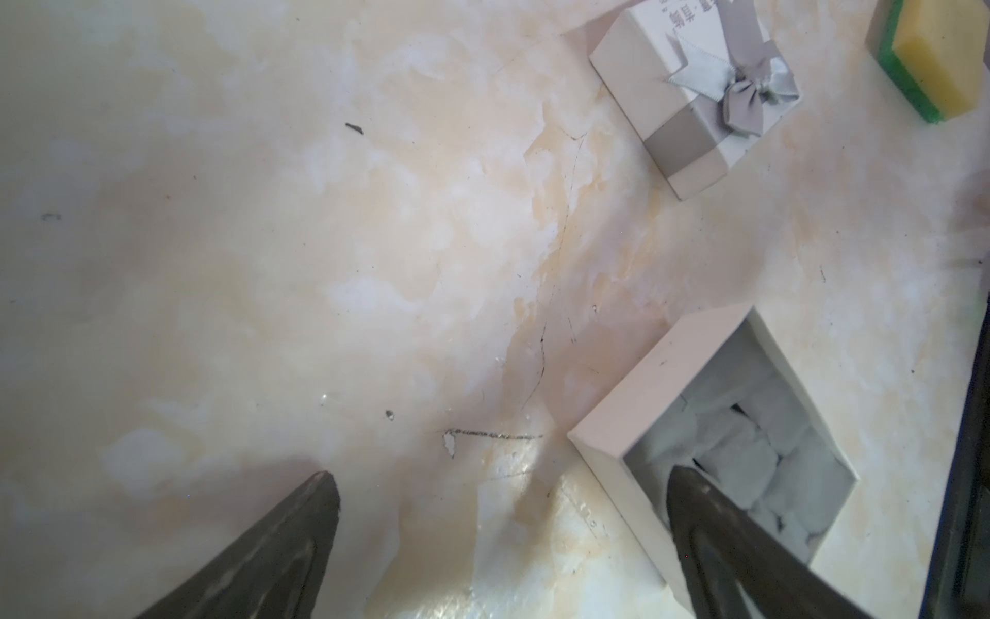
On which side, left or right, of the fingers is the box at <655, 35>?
right

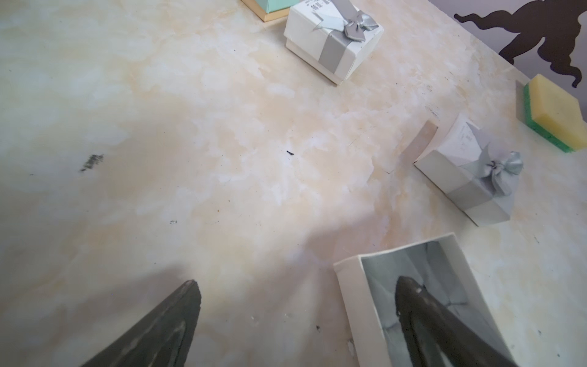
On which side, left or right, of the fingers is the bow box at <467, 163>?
right

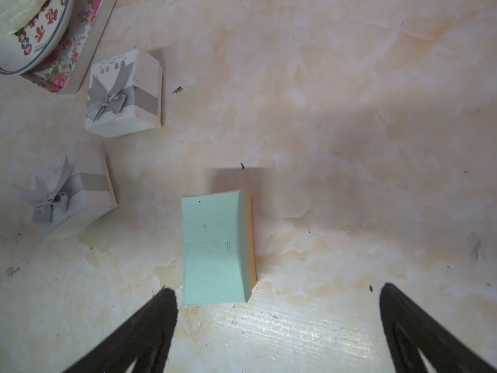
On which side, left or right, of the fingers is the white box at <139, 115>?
left

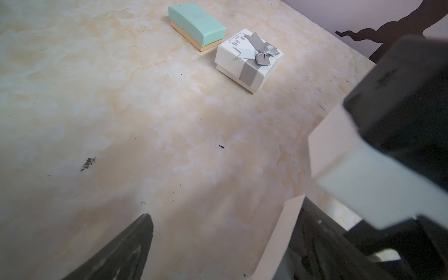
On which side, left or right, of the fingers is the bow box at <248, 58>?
right

